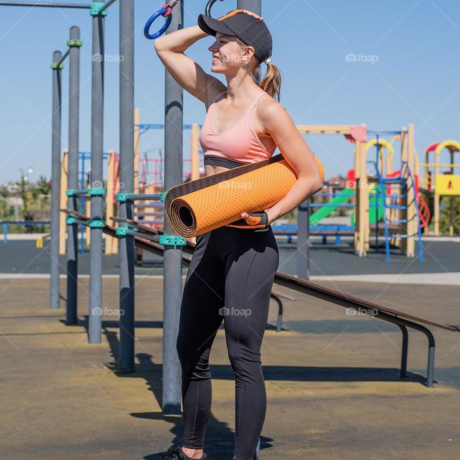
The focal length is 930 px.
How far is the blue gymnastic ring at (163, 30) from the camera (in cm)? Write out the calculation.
Edge pixels: (143, 34), (172, 11)
Actual size ≈ 17.9 cm
Size in pixels = sqrt((172 - 143)^2 + (34 - 11)^2) = 37 px
Distance = focal length * actual size / size in pixels = 930 * 17.9 / 37 = 449.9 cm
